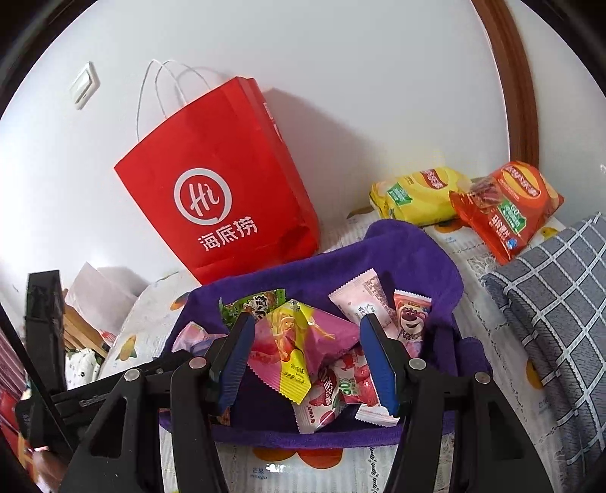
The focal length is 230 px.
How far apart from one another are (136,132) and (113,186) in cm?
14.8

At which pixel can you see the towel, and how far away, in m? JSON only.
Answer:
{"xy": [413, 250], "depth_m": 0.231}

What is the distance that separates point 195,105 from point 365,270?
281 mm

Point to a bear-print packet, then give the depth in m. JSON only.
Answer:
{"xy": [411, 319], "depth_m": 0.177}

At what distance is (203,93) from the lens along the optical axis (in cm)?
28.3

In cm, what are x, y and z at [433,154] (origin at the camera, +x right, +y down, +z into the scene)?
(23.2, -19.3, 35.6)

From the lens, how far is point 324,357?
173mm

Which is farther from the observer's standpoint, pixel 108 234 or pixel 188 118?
pixel 108 234

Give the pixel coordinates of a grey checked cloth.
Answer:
[549,303]

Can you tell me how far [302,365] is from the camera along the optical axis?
0.485ft

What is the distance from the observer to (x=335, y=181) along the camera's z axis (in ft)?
1.297

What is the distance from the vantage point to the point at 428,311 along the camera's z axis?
18.2 cm

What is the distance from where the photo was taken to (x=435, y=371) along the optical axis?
0.066 metres

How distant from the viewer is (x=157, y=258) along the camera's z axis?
1.611 ft

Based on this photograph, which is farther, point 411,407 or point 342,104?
point 342,104

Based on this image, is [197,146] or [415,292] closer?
[415,292]

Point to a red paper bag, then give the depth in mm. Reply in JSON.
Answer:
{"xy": [220, 182], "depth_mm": 268}

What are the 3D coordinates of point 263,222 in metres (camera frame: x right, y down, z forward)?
(-0.060, -0.049, 0.308)

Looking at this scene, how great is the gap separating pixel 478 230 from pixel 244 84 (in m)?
0.327

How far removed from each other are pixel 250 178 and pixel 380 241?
0.174 meters

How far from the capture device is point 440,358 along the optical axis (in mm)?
139
